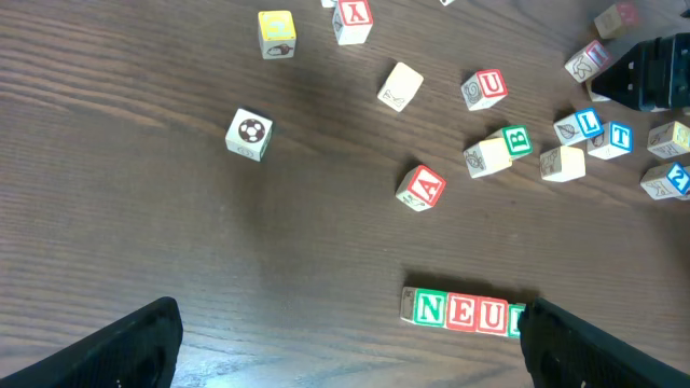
**Question:** distance camera the J-marked block located at column 562, row 162
Measure in centimeters. Roughly is fine.
**Answer:** 36cm

**Question:** Across, is the wooden cube located at column 396, row 93 bigger than 6cm?
**Answer:** no

**Question:** How much distance separates the camera from the wooden cube located at column 396, row 93? Measure in centimeters. Roughly is fine.
**Answer:** 34cm

**Question:** Give the 3D distance separating the J-marked block located at column 562, row 162 and the wooden cube located at column 396, row 93. Measure in centimeters. Roughly is fine.
**Answer:** 19cm

